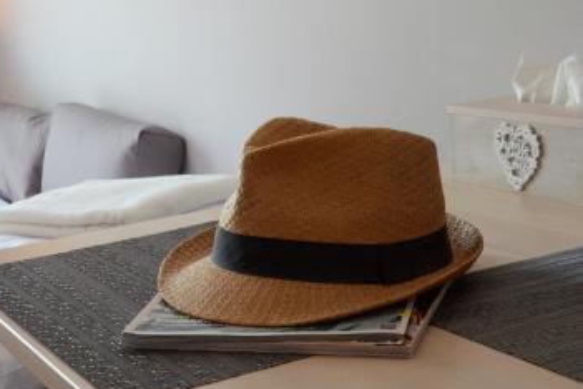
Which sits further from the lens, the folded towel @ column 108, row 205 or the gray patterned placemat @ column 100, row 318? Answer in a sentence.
The folded towel is the more distant one.
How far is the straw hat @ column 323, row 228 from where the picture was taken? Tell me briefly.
Maybe 1.5 m.
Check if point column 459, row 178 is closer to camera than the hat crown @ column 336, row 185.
no
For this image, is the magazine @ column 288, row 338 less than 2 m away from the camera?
yes
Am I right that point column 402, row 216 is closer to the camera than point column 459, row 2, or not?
yes
